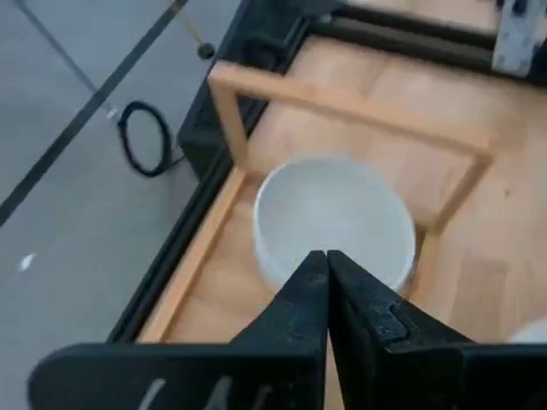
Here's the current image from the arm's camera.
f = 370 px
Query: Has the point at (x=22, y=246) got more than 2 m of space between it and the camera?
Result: no
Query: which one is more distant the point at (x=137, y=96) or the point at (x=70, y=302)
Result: the point at (x=137, y=96)
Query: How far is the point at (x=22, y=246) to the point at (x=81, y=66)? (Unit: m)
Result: 0.93 m
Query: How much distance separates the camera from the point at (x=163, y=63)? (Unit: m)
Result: 1.80 m
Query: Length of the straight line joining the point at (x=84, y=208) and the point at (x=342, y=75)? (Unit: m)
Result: 1.26 m
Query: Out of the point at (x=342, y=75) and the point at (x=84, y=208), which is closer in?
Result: the point at (x=342, y=75)
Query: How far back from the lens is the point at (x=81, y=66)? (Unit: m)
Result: 1.84 m
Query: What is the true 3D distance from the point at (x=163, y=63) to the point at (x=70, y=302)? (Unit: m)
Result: 1.14 m
